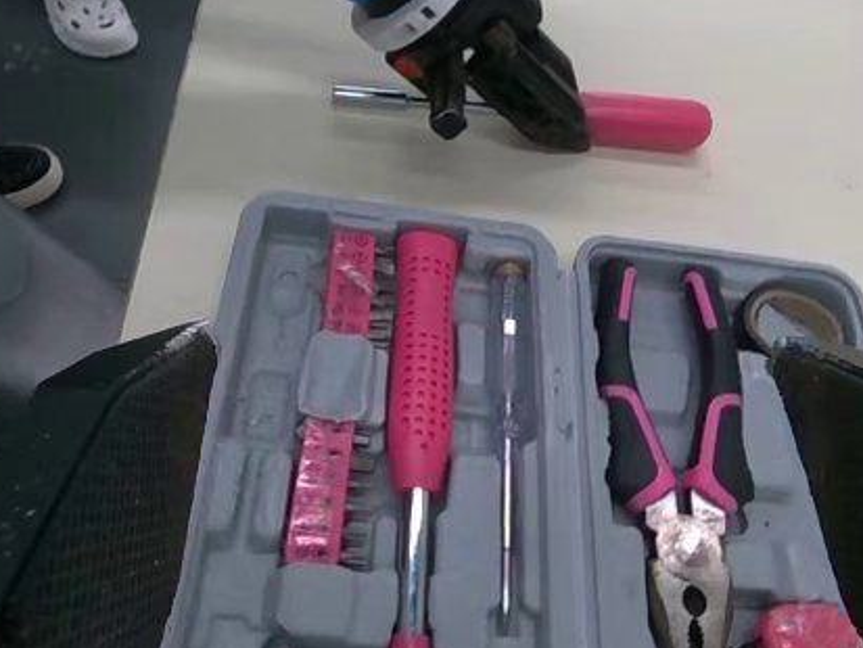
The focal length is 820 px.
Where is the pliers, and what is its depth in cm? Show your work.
Position in the image: (684, 506)
Edge pixels: (611, 487), (748, 470)
Apparent size = sqrt((748 - 611)^2 + (487 - 470)^2) = 138 px
Physical size ≈ 4.7 cm
Distance from the camera = focal length * physical size / apparent size = 820 * 4.7 / 138 = 27.9 cm
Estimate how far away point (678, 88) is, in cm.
40.9
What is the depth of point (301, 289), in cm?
30.4
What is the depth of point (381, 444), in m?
0.27
